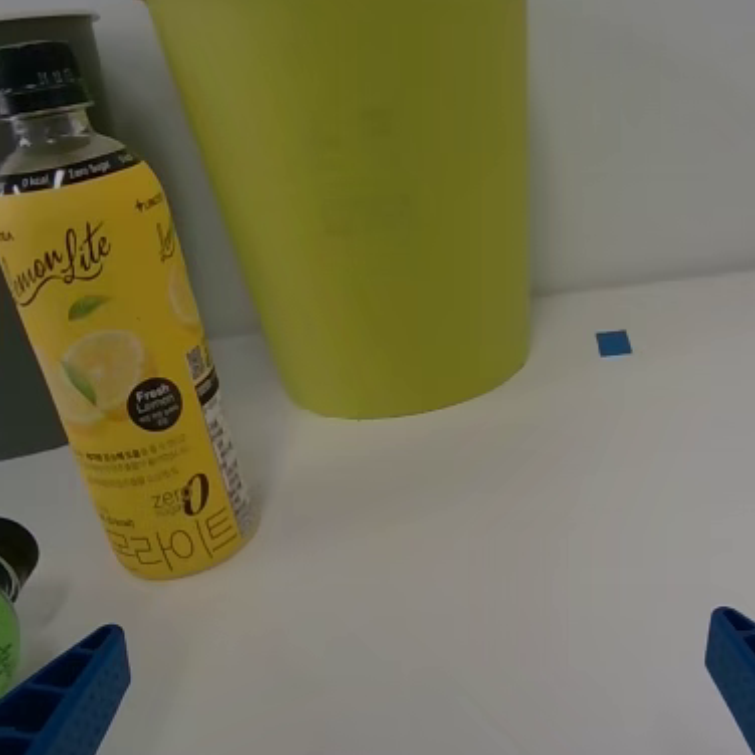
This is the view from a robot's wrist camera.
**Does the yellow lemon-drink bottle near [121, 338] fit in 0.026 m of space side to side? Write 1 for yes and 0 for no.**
0

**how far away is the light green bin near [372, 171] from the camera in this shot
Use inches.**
14.6 in

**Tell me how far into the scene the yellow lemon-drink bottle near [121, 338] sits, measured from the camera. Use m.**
0.286 m

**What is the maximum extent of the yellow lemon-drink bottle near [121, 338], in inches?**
8.1 in

